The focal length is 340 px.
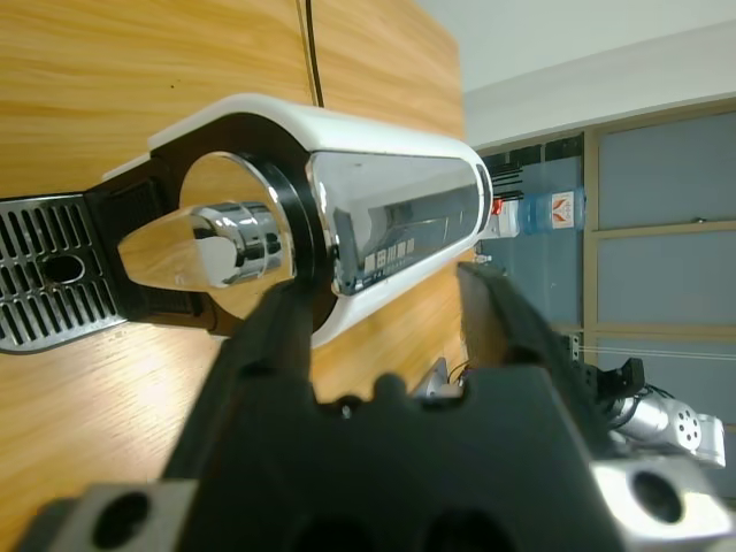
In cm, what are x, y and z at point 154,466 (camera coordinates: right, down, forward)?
(-17.1, 13.0, 26.2)

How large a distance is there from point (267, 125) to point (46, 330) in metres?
0.18

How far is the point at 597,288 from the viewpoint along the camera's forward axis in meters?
2.04

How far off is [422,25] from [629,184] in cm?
179.4

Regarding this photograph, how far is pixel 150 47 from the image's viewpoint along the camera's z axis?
0.827ft

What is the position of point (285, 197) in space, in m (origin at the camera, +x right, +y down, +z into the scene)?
(-0.031, -0.035, 0.118)

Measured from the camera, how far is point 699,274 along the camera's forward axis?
180.8cm

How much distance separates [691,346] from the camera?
1.89 metres

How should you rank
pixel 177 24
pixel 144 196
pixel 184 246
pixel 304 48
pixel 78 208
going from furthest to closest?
pixel 304 48 > pixel 177 24 > pixel 78 208 > pixel 144 196 > pixel 184 246

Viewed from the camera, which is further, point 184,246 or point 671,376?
point 671,376

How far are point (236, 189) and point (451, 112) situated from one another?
816mm

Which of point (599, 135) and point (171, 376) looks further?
point (599, 135)

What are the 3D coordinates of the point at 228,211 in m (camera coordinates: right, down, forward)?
(-0.049, -0.029, 0.115)

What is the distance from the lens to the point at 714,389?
1.88 meters

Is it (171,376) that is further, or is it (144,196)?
(171,376)

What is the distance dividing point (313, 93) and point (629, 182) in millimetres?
2114

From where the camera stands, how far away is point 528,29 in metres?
1.61

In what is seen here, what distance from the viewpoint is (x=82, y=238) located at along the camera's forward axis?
0.658 ft

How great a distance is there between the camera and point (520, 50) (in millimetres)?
1721

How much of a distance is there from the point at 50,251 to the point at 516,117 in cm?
213.8

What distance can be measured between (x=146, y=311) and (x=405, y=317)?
0.46 meters

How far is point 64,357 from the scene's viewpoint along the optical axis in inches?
8.44

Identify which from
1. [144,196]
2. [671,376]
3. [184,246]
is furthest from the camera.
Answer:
[671,376]
